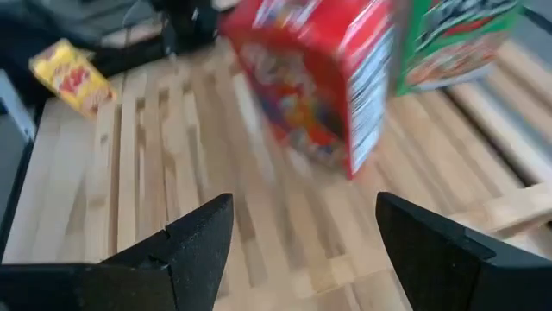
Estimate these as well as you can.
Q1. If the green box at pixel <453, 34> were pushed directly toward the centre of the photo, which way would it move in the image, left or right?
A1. left

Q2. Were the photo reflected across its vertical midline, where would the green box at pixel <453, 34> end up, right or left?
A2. left

